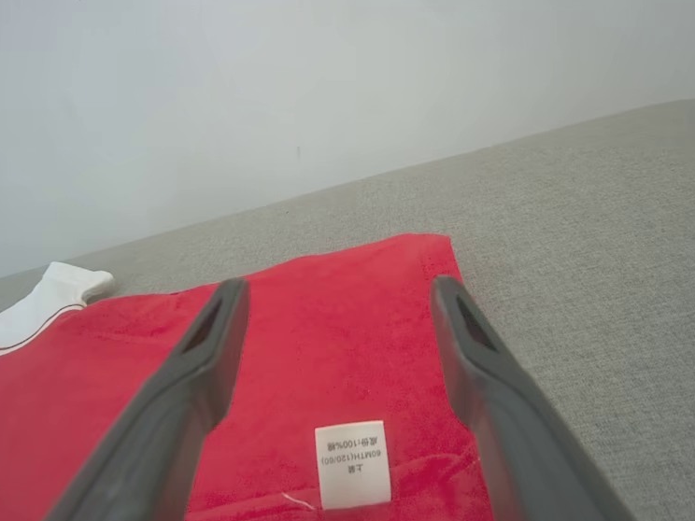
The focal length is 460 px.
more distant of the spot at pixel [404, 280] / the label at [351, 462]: The spot at pixel [404, 280].
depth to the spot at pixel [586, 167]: 33 centimeters.
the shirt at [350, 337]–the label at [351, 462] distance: 8 centimeters.
